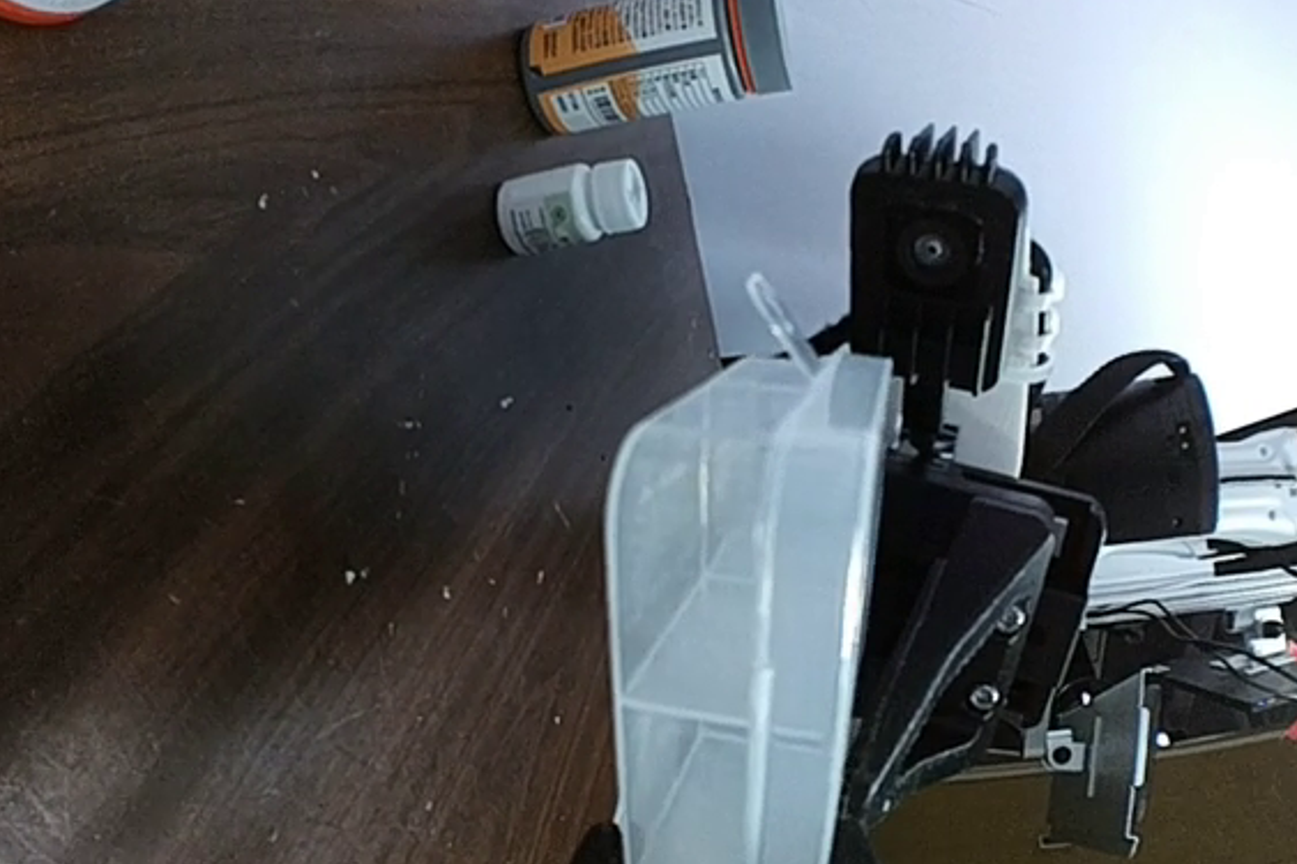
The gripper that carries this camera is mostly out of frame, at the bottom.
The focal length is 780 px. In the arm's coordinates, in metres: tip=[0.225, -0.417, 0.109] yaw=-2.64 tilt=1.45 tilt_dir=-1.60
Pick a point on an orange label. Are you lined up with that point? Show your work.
Orange label: at (586, 42)
Where the gripper would land, going straight down: (198, 810)
Gap right in the image: about 0.013 m
Gap up in the image: about 0.283 m
Image right, in the arm's axes = (cos(yaw), sin(yaw)) = (cos(-2.64), sin(-2.64)) = (-0.877, -0.481)
Image up, in the arm's axes = (-sin(yaw), cos(yaw)) = (0.481, -0.877)
Move = gap right * image right + gap up * image up = 0.013 * (-0.877, -0.481) + 0.283 * (0.481, -0.877) = (0.125, -0.254) m
Goal = tip + move = (0.225, -0.417) + (0.125, -0.254) = (0.350, -0.671) m
Length of the move = sqrt(0.125^2 + (-0.254)^2) = 0.283 m
Lined up (within 0.02 m)? 0.283 >= 0.02, so no
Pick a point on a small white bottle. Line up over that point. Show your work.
Small white bottle: at (572, 206)
Where the gripper would land, going straight down: (198, 810)
Gap right in the image: about 0.041 m
Gap up in the image: about 0.208 m
Image right, in the arm's axes = (cos(yaw), sin(yaw)) = (cos(-2.64), sin(-2.64)) = (-0.877, -0.481)
Image up, in the arm's axes = (-sin(yaw), cos(yaw)) = (0.481, -0.877)
Move = gap right * image right + gap up * image up = 0.041 * (-0.877, -0.481) + 0.208 * (0.481, -0.877) = (0.064, -0.202) m
Goal = tip + move = (0.225, -0.417) + (0.064, -0.202) = (0.289, -0.619) m
Length of the move = sqrt(0.064^2 + (-0.202)^2) = 0.212 m
Lined up to begin with (within 0.02 m)? 0.212 >= 0.02, so no
